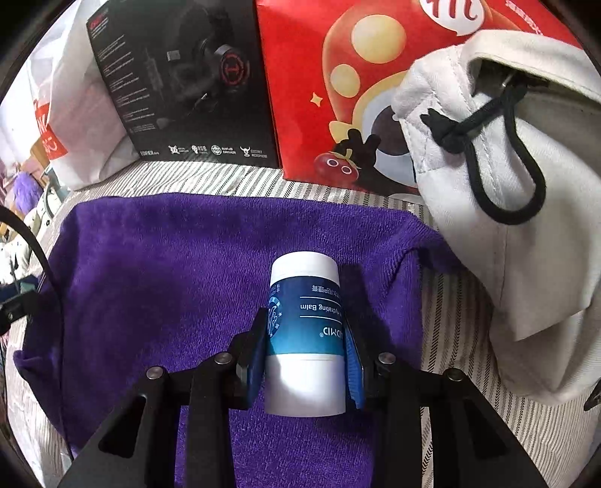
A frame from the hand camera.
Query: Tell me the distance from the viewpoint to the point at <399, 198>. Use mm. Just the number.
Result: 168
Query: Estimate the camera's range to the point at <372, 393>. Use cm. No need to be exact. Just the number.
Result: 6
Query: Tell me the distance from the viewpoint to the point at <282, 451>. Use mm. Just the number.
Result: 89
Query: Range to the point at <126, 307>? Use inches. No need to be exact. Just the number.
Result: 5
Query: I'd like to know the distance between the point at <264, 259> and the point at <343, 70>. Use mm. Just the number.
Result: 123
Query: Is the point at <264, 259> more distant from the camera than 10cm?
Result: Yes
